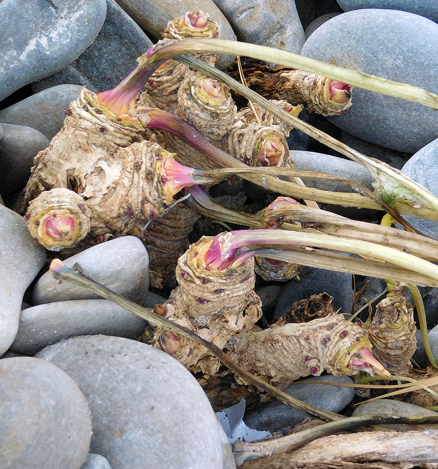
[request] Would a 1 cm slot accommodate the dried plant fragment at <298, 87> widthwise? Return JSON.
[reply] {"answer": false}
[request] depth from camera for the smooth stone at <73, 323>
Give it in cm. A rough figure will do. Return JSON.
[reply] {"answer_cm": 36}
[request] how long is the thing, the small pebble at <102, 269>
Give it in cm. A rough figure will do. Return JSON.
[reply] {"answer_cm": 7}
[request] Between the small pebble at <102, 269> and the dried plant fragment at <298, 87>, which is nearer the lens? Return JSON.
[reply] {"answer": "small pebble"}
